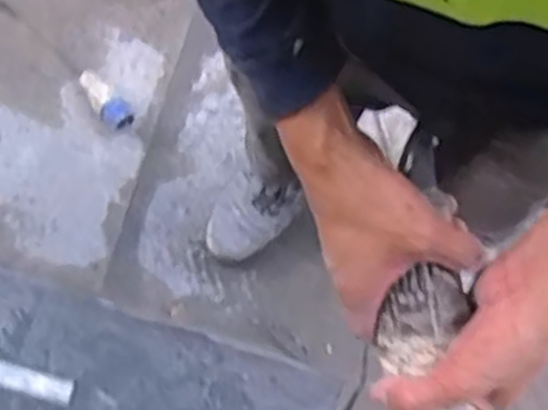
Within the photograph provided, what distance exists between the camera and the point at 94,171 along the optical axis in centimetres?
149.7

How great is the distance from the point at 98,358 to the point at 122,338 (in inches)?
1.42

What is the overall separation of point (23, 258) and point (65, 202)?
0.119m

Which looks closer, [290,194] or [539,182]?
[539,182]

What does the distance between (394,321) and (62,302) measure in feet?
1.799

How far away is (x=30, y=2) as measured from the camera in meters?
1.516

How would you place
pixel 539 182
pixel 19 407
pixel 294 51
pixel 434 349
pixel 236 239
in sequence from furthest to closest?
pixel 236 239
pixel 19 407
pixel 539 182
pixel 434 349
pixel 294 51

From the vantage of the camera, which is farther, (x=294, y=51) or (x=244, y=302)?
(x=244, y=302)

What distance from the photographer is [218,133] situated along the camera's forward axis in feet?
4.907

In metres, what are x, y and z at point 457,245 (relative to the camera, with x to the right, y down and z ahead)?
(0.110, 0.025, 0.519)

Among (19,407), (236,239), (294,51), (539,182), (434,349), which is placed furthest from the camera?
(236,239)

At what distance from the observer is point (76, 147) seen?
150.2 centimetres

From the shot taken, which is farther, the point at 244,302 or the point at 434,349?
the point at 244,302

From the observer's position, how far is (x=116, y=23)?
1.524 m

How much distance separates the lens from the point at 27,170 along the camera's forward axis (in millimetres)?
1464

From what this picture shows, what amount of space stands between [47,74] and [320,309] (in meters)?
0.629

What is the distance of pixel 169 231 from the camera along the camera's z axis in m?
1.473

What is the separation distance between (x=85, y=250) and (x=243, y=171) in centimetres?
30.4

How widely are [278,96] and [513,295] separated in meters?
0.185

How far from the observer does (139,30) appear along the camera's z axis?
1.523 m

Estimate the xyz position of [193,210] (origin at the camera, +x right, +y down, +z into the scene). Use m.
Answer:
(-0.139, 0.009, 1.482)

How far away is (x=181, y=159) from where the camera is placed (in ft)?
4.892

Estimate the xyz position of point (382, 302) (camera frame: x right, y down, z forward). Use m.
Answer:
(0.070, 0.064, 0.559)
